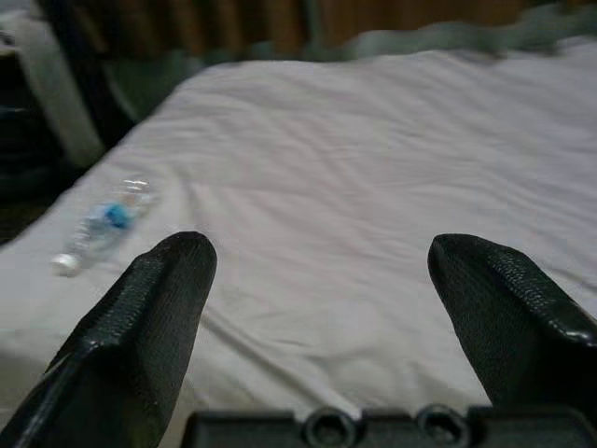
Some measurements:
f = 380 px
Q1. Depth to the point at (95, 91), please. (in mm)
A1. 893 mm.

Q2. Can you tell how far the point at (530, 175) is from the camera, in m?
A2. 0.567 m.

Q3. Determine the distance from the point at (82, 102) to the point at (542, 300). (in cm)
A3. 93.7 cm.

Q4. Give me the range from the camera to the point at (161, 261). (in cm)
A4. 7.8 cm.

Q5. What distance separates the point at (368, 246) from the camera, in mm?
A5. 477 mm.

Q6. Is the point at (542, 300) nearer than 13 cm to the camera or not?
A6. Yes.

